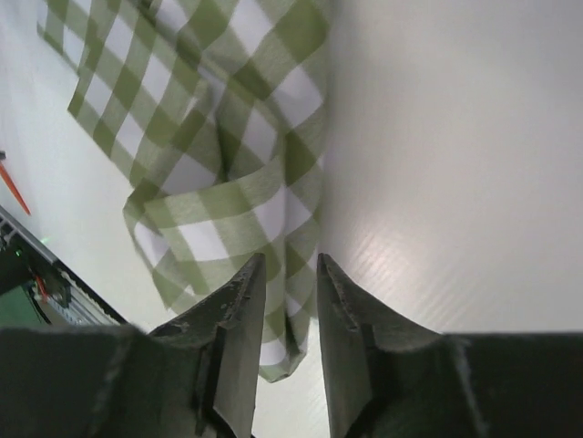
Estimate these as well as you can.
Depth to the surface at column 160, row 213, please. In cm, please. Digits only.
21
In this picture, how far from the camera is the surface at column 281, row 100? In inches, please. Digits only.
8
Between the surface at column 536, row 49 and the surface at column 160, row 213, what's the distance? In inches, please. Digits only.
8
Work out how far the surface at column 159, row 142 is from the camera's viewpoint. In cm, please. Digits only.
25
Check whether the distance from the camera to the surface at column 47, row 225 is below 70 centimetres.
Yes
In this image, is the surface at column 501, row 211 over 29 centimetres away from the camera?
No
